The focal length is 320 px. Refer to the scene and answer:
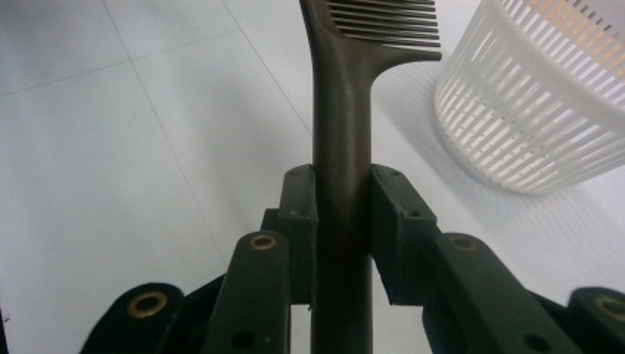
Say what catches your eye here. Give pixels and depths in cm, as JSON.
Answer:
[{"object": "basket", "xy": [538, 95], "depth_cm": 16.9}]

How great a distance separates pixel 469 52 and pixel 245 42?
0.174 metres

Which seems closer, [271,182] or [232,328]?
[232,328]

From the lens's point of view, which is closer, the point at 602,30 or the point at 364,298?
the point at 364,298

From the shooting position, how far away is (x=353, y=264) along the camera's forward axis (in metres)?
0.087

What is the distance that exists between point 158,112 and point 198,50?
67 millimetres

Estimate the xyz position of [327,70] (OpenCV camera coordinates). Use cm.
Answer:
(0.4, -2.8, 8.5)

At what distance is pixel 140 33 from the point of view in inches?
10.19

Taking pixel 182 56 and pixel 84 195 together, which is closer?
pixel 84 195

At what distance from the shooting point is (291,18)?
0.290 meters

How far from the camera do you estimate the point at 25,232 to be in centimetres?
18.2

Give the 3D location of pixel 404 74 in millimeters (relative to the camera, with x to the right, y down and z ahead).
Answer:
(80, -88, 276)

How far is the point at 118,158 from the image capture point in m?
0.209

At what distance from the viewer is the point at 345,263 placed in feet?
0.284

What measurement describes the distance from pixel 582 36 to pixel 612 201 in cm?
12.6

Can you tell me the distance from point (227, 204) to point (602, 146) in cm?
21.3

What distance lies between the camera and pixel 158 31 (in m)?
0.262

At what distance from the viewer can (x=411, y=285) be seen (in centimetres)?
7.4
